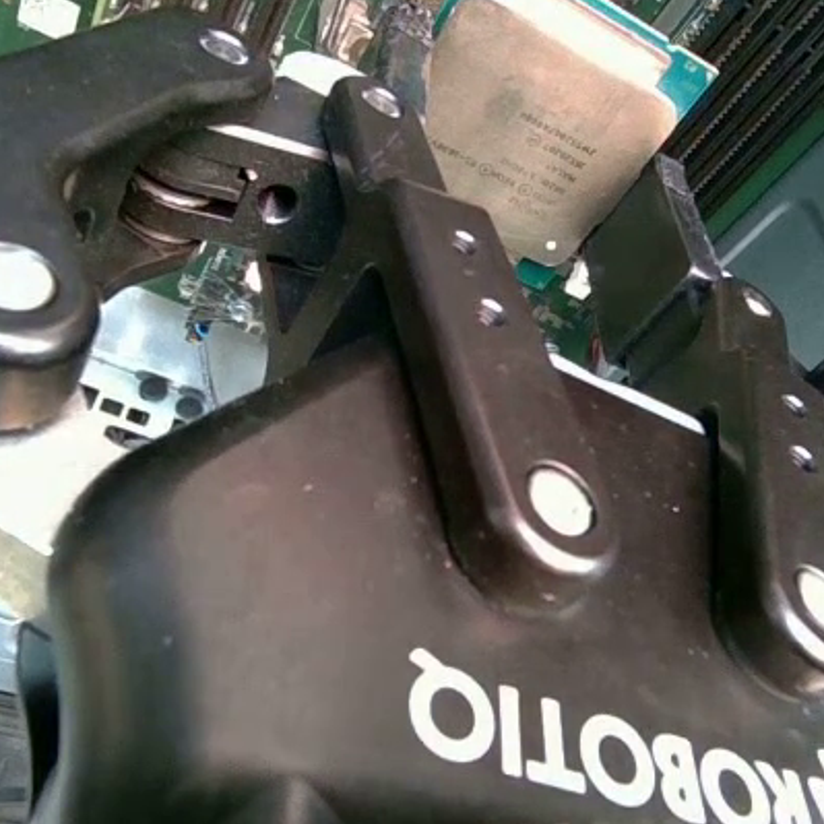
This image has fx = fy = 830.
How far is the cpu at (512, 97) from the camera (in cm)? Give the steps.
True size ≈ 3.9 cm
Edge pixels: (433, 47), (634, 174)
Size in pixels = √((634 − 433)² + (174 − 47)²) = 238 px
Distance = focal length × true size ÷ size in pixels = 830 × 3.9 ÷ 238 = 13.6 cm
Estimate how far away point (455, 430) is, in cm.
6.4
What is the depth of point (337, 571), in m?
0.056
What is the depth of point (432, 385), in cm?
6.8
